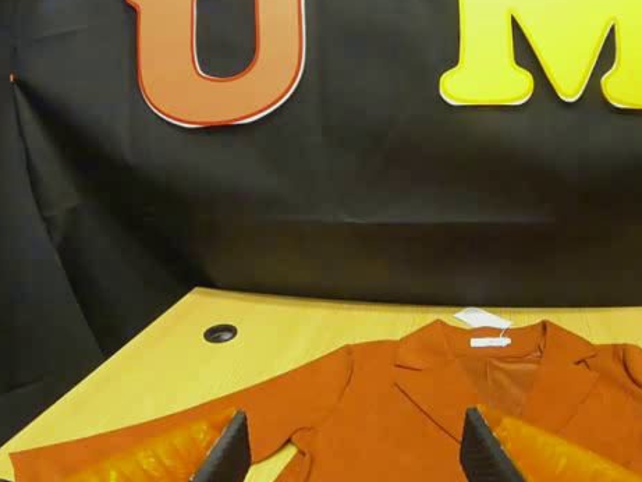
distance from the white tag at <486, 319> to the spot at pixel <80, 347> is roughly 30.1 inches
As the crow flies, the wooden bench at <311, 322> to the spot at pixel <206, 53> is 19.4 inches.
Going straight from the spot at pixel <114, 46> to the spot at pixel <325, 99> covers 15.1 inches.
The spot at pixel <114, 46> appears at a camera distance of 24.2 inches.
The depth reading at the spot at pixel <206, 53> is 22.8 inches.
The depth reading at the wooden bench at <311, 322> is 27.5 inches.
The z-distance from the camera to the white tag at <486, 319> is 24.7 inches.
